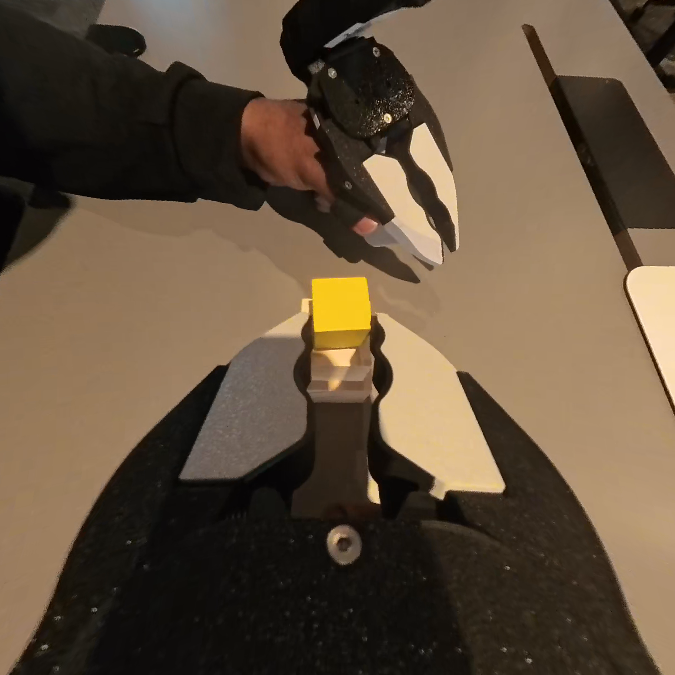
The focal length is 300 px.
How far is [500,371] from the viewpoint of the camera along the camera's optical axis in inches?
10.00

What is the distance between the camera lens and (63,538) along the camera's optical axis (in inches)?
7.78

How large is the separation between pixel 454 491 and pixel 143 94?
34.0cm

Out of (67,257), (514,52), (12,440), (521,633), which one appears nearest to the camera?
(521,633)

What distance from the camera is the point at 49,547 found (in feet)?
0.642

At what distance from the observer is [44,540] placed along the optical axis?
19.7cm

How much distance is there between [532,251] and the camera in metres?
0.299

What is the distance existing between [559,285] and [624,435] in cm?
14.0

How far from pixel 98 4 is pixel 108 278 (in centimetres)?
263.6

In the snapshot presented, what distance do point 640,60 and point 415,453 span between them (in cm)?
70.7

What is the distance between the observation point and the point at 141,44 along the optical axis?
0.361 metres

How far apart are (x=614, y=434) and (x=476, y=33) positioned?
21.65 inches

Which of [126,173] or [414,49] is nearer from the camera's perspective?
[126,173]

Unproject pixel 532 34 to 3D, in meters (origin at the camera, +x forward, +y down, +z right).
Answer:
(0.431, -0.448, 0.289)

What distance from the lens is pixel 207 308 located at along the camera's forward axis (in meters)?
0.257

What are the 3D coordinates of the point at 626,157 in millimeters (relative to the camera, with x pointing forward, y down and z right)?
(354, -219, 353)

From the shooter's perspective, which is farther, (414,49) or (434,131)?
(414,49)

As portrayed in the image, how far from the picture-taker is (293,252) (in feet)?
0.925

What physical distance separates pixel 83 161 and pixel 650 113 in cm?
66.4

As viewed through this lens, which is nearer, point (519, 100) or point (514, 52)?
point (519, 100)

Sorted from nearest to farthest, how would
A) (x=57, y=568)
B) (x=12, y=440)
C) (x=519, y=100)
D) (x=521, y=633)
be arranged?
(x=521, y=633), (x=57, y=568), (x=12, y=440), (x=519, y=100)

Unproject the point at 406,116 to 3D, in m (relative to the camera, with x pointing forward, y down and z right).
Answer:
(0.206, -0.154, 0.049)

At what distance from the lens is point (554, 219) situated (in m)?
0.314
